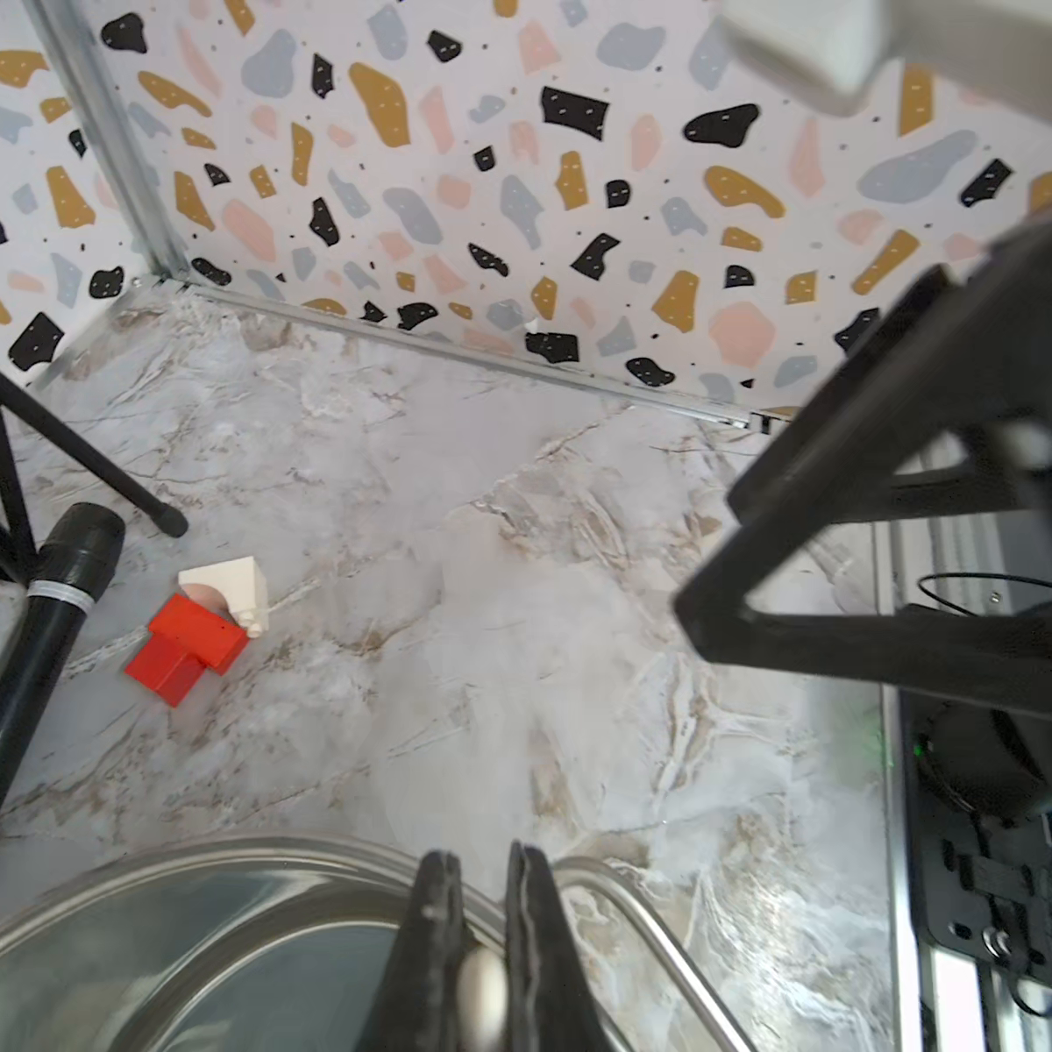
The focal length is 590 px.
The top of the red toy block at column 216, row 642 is 2.0 cm above the tabletop.
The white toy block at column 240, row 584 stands 3.4 cm high.
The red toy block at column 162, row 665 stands 2.9 cm high.
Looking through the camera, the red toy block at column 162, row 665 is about 35.8 cm away.
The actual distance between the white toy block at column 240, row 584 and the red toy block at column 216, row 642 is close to 3.7 cm.
